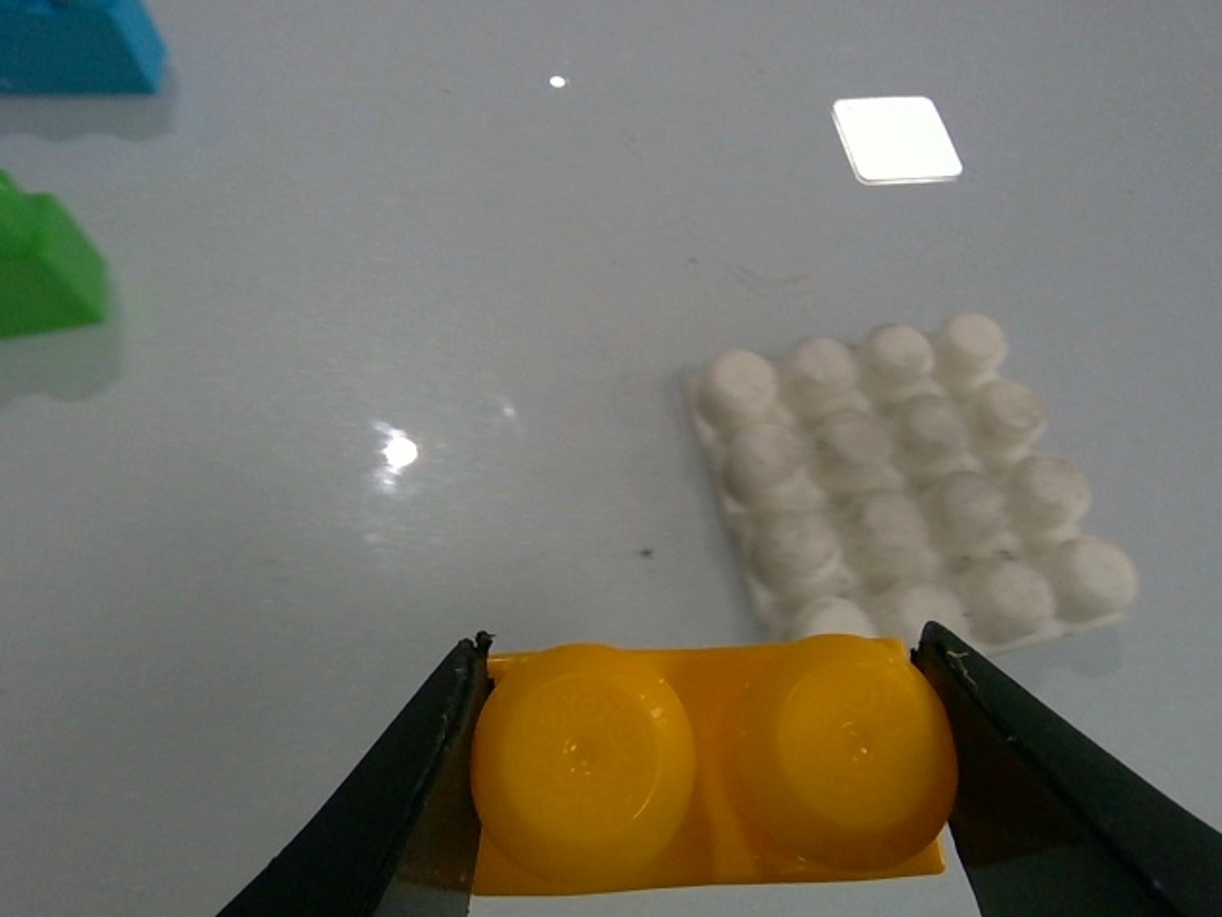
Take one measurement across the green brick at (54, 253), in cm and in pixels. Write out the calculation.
Real span ≈ 5.0 cm
Opposite edges: (54, 197), (54, 331)
Span in pixels = 331 − 197 = 134 px
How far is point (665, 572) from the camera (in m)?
0.272
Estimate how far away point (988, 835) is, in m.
0.083
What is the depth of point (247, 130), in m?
0.360
